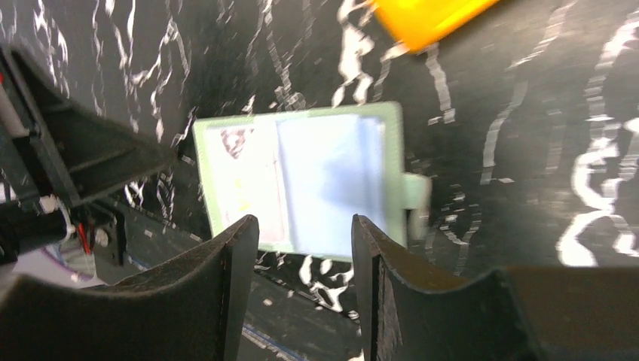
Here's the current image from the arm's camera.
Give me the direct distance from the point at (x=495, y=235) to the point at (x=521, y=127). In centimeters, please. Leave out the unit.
6.1

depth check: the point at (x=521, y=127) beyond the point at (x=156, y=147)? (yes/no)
no

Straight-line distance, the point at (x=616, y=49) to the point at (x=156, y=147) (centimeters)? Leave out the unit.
28.3

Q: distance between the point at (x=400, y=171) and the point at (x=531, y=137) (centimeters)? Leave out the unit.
6.9

